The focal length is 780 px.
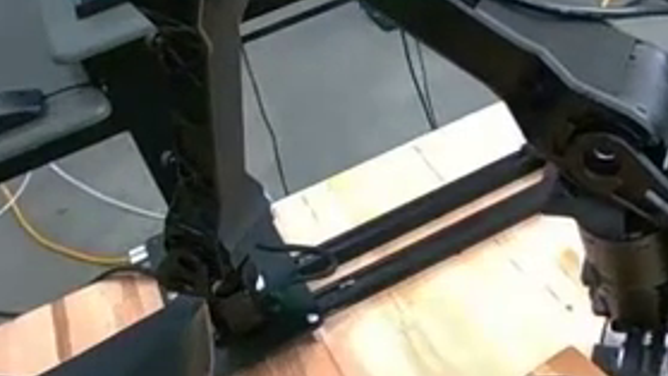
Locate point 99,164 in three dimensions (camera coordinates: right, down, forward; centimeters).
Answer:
(-75.5, -7.7, 262.9)

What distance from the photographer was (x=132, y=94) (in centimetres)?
99.7

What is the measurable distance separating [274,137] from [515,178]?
1782 millimetres

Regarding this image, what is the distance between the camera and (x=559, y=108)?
380mm

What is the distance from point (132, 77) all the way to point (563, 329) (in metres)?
0.616

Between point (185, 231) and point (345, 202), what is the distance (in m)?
0.250

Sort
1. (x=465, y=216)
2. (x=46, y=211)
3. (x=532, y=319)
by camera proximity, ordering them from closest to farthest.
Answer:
(x=532, y=319)
(x=465, y=216)
(x=46, y=211)

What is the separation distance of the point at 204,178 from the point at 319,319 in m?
0.197

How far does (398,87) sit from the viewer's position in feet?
8.432

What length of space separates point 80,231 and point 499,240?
1.864 m

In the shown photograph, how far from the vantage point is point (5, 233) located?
96.34 inches

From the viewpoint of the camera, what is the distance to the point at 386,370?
654 mm

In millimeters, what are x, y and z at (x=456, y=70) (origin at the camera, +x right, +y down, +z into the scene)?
(409, -388, 2545)

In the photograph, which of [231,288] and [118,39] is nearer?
[231,288]

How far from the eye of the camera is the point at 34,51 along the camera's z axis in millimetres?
1127

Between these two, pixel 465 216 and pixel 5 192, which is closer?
pixel 465 216

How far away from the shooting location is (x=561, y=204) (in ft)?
1.401

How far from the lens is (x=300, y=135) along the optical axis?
2.498 meters

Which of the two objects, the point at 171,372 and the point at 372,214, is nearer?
the point at 171,372

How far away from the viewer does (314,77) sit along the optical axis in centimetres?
275.3

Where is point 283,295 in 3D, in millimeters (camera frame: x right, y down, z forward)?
(-43, 96, 703)

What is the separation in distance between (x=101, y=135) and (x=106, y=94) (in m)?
0.053

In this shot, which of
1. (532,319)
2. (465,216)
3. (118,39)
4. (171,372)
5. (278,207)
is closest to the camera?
(171,372)
